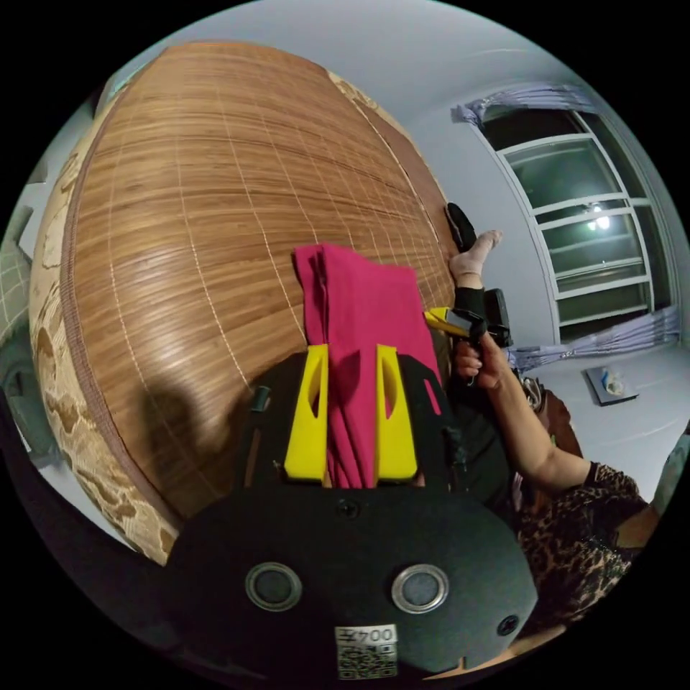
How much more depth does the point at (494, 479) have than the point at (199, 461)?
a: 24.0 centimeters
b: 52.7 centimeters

a: 24.0 centimeters

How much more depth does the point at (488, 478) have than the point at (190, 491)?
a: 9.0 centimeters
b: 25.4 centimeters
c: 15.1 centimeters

b: 25.4 centimeters

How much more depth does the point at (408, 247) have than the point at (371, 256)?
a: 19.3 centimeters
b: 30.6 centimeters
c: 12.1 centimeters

c: 12.1 centimeters

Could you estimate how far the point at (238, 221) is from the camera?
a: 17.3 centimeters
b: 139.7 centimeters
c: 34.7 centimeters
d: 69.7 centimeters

a: 17.3 centimeters

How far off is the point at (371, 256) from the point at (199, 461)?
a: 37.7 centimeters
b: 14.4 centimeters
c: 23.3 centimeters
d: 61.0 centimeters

a: 37.7 centimeters

